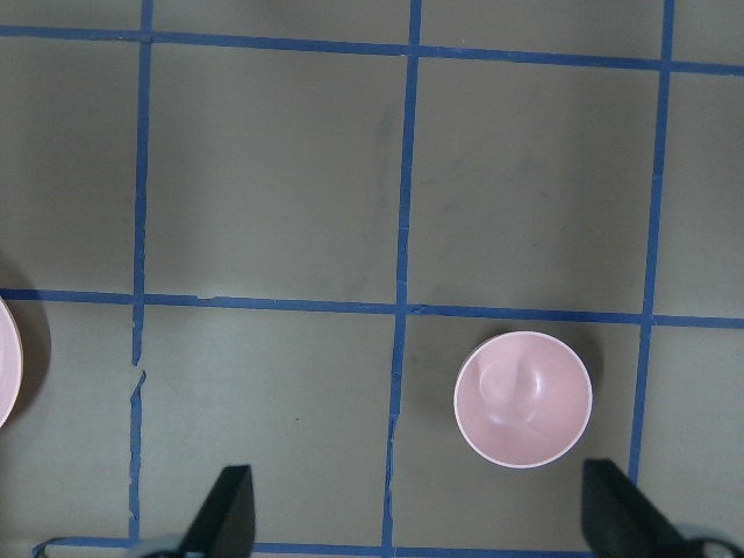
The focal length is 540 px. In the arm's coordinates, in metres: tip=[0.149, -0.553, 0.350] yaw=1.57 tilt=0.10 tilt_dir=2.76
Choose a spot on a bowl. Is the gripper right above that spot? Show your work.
Bowl: at (523, 388)
Where the gripper would land: (377, 339)
Gap right in the picture ~ 0.138 m
Gap up in the picture ~ -0.050 m
Picture right, in the arm's axes = (cos(yaw), sin(yaw)) = (cos(1.57), sin(1.57)) = (0.001, 1.000)
Picture up, in the arm's axes = (-sin(yaw), cos(yaw)) = (-1.000, 0.001)
Move = gap right * picture right + gap up * picture up = 0.138 * (0.001, 1.000) + (-0.050) * (-1.000, 0.001) = (0.050, 0.138) m
Target = tip + move = (0.149, -0.553) + (0.050, 0.138) = (0.199, -0.415) m
Distance to move = sqrt(0.050**2 + 0.138**2) = 0.147 m
Lined up (within 0.02 m)? 0.147 >= 0.02, so no
